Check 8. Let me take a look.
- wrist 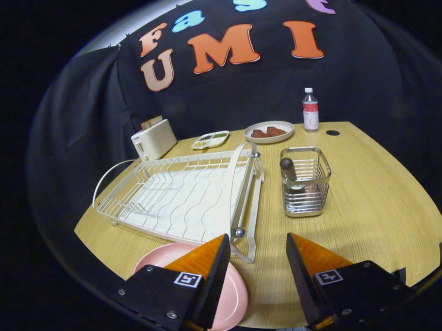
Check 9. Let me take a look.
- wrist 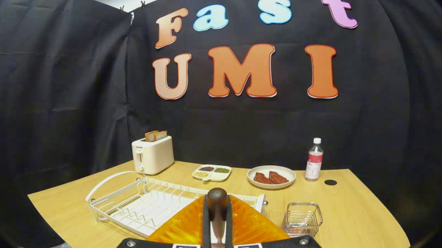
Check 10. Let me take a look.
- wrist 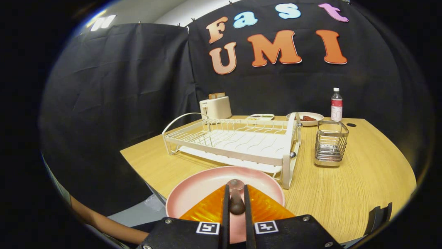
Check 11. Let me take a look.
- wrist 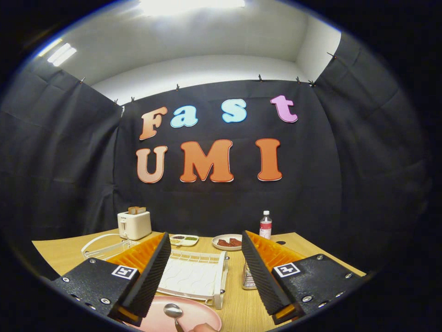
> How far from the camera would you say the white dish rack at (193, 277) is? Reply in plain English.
Seen from the camera, the white dish rack at (193, 277) lies at a depth of 32.1 centimetres.
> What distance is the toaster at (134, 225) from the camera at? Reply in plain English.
The depth of the toaster at (134, 225) is 58.0 centimetres.
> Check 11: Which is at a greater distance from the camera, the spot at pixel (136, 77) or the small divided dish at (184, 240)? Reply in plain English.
Of the spot at pixel (136, 77) and the small divided dish at (184, 240), the one farther from the camera is the spot at pixel (136, 77).
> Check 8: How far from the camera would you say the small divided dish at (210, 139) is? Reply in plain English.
The small divided dish at (210, 139) is at a depth of 65.7 centimetres.
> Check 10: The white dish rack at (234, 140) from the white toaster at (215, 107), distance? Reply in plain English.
The vector from the white dish rack at (234, 140) to the white toaster at (215, 107) has a length of 33.4 centimetres.
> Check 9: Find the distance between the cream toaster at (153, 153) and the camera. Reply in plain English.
The cream toaster at (153, 153) appears at a camera distance of 67.9 centimetres.
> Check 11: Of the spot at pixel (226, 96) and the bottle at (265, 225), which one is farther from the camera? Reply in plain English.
Of the bottle at (265, 225) and the spot at pixel (226, 96), the one sitting further away is the spot at pixel (226, 96).
